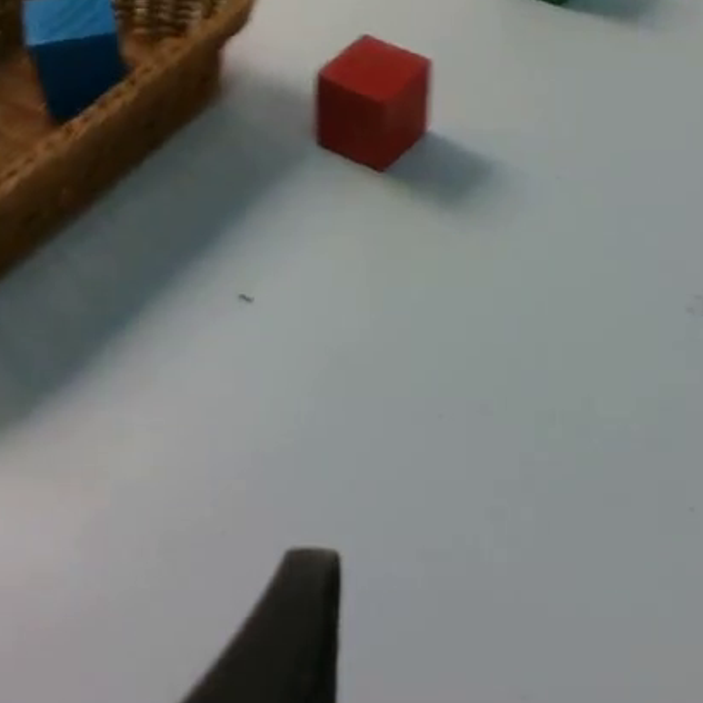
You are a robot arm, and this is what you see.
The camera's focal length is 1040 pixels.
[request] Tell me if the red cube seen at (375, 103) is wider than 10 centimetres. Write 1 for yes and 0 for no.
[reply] 0
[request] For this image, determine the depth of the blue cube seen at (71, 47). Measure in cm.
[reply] 59.7
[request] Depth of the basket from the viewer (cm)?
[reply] 57.7
